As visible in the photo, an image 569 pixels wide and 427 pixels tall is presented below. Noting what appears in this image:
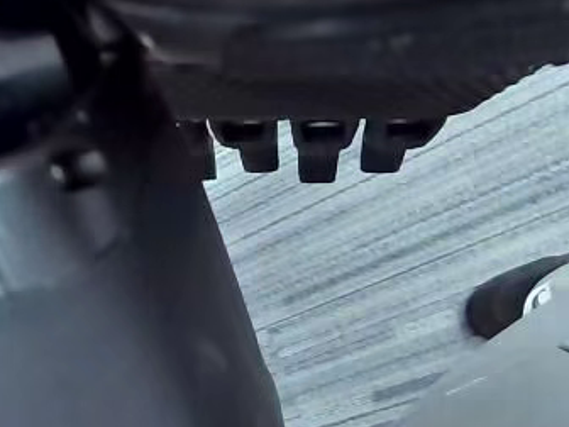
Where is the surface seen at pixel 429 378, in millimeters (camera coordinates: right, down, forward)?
(162, 184, 557)

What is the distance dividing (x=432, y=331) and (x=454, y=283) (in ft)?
0.190

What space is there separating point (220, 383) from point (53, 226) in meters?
0.026

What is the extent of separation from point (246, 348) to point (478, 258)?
53.8 centimetres

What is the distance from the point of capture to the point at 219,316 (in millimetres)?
59

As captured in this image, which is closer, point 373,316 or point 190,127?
point 190,127

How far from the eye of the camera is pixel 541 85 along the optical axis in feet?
1.833

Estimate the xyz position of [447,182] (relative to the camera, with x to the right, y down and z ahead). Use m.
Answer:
(0.181, -0.034, 0.577)

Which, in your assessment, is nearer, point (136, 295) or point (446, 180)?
point (136, 295)

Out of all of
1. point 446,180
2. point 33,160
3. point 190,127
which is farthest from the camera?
point 446,180

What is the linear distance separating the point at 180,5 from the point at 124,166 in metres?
0.016

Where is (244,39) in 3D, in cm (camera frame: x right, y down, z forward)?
(-0.4, -1.8, 5.6)

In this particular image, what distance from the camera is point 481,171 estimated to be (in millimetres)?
567

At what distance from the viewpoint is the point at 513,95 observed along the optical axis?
22.28 inches

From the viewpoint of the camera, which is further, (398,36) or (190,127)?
(190,127)

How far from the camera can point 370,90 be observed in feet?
0.223

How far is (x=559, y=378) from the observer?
0.384 feet

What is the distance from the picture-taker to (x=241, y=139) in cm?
11.0

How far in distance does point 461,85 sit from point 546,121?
0.550m

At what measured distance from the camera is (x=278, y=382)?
61.2cm

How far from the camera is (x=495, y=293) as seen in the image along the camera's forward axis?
1.752 ft

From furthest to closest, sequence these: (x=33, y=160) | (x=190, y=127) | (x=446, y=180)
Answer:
(x=446, y=180)
(x=190, y=127)
(x=33, y=160)

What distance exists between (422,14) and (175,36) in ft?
0.083
